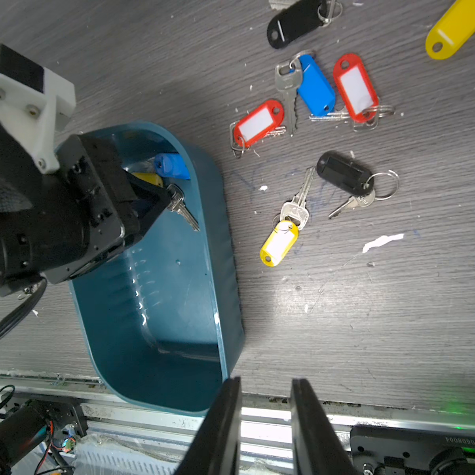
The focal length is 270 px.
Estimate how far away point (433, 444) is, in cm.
23.7
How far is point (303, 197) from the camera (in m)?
0.24
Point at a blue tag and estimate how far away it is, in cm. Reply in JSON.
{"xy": [317, 93], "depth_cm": 21.1}
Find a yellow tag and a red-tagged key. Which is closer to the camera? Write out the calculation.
Yellow tag: pixel (283, 236), depth: about 24.8 cm
Red-tagged key: pixel (349, 73), depth: about 20.2 cm
Depths: 20.2 < 24.8
Answer: red-tagged key
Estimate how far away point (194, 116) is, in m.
0.26
